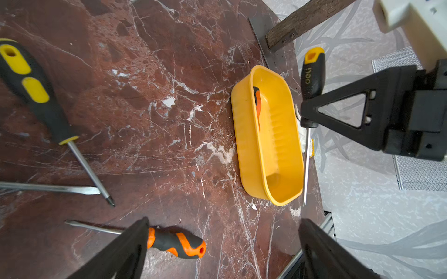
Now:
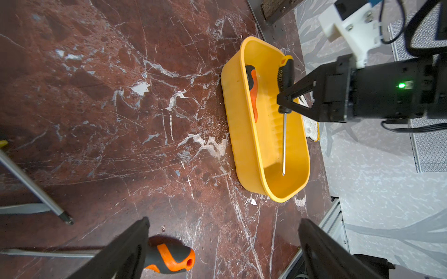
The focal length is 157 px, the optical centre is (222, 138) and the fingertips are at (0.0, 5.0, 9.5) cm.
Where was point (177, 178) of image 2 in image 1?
[192, 178]
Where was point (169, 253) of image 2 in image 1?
[186, 240]
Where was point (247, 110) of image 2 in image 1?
[253, 124]
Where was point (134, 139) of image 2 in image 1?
[162, 142]
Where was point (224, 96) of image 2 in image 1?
[233, 111]
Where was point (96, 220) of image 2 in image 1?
[131, 206]
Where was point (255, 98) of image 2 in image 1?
[258, 115]
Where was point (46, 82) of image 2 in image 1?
[104, 93]
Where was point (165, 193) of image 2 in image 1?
[182, 190]
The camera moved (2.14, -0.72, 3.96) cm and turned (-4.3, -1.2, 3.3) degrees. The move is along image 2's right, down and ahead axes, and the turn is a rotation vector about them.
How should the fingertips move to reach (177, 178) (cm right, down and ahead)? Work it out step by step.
Same point in image 1: (192, 178)
Lens distortion: small
Corrected for the turn = (192, 178) rotated by (4.3, 1.2, -3.3) degrees = (198, 167)
Parallax in x = 198 - 177 = 21 px
Pixels from centre = 198 - 222 = -24 px
Depth = (focal length * move right - pixels from centre * move ahead) / parallax = (157 * 2.14 - (-24) * 3.96) / 21 = (335.98 - (-95.04)) / 21 = 431.02 / 21 = 20.5 cm
Right of the camera: about -5.9 cm
Down from the camera: about 4.9 cm
Offset = (right, down, depth) - fingertips = (-5.9, 4.9, 20.5) - (0.0, 5.0, 9.5) = (-5.9, -0.1, 11.0) cm
Is that point where the fingertips would close? no
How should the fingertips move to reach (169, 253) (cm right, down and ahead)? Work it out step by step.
Same point in image 1: (186, 240)
Lens distortion: small
Corrected for the turn = (186, 240) rotated by (4.3, 1.2, -3.3) degrees = (196, 225)
Parallax in y = 225 - 253 = -28 px
Pixels from centre = 225 - 138 = 87 px
Depth = (focal length * move down - pixels from centre * move ahead) / parallax = (157 * (-0.72) - 87 * 3.96) / (-28) = (-113.04 - 344.52) / (-28) = -457.56 / (-28) = 16.3 cm
Right of the camera: about -5.5 cm
Down from the camera: about 11.2 cm
Offset = (right, down, depth) - fingertips = (-5.5, 11.2, 16.3) - (0.0, 5.0, 9.5) = (-5.5, 6.2, 6.8) cm
Is that point where the fingertips would close? no
